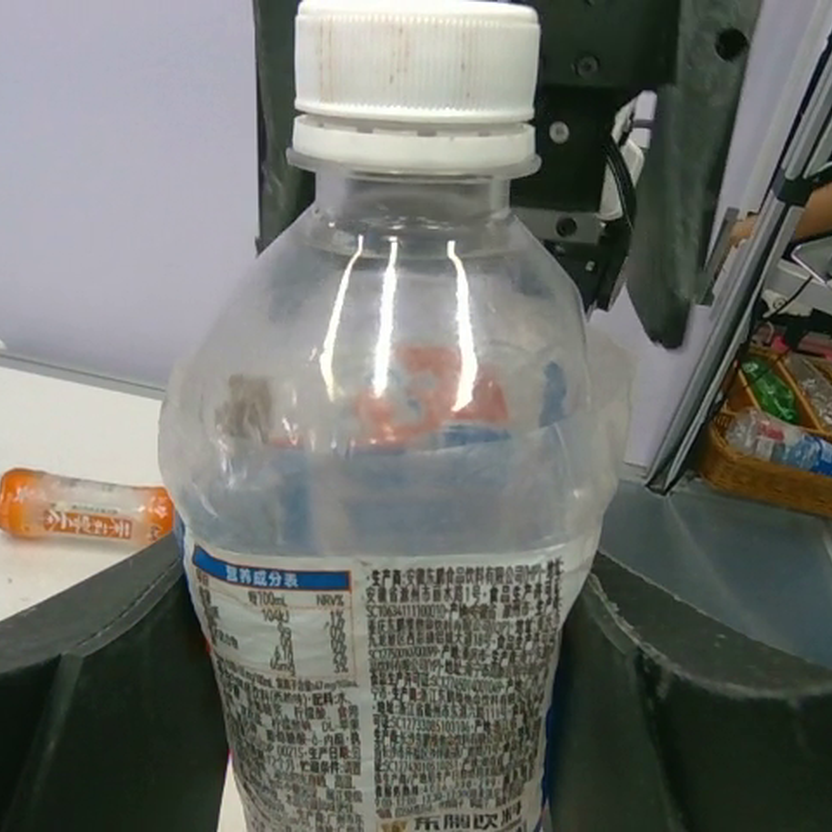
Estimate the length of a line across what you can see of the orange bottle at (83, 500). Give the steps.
Physical size ≈ 5.3 cm
Edge pixels: (79, 536), (86, 481)
Size in the image = √((86 - 79)² + (536 - 481)²) = 55 px
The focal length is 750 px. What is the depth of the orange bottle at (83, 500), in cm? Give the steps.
Depth = focal length × physical size / size in the image = 750 × 5.3 / 55 = 72.3 cm
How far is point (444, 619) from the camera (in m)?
0.091
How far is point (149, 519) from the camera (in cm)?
72.8
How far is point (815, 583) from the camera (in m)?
0.883
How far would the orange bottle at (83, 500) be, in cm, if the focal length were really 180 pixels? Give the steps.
Depth = focal length × physical size / size in the image = 180 × 5.3 / 55 = 17.3 cm
